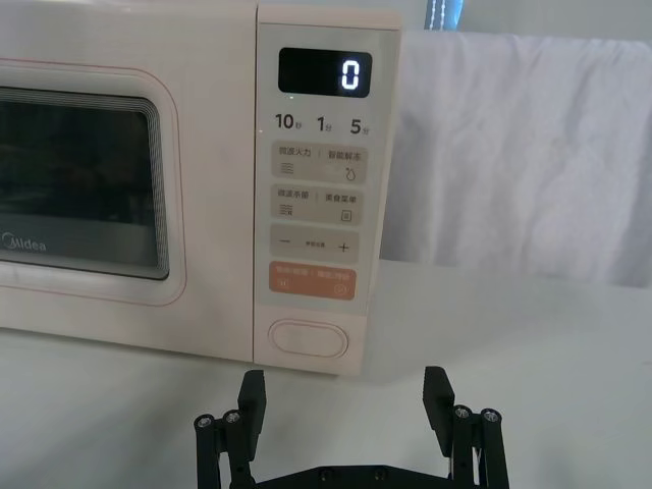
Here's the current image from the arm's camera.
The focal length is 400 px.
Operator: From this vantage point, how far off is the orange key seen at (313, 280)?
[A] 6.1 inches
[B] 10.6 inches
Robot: B
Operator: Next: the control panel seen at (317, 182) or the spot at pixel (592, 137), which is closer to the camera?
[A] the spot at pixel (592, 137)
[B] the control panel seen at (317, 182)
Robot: B
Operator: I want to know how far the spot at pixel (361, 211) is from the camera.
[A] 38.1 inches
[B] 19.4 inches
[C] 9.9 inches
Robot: C
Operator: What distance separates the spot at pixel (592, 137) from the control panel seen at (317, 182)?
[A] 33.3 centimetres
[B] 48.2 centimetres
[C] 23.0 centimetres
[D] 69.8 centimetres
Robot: B
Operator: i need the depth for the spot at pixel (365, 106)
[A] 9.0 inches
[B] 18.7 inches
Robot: A
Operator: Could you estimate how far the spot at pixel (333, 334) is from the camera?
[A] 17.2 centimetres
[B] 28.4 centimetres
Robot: B
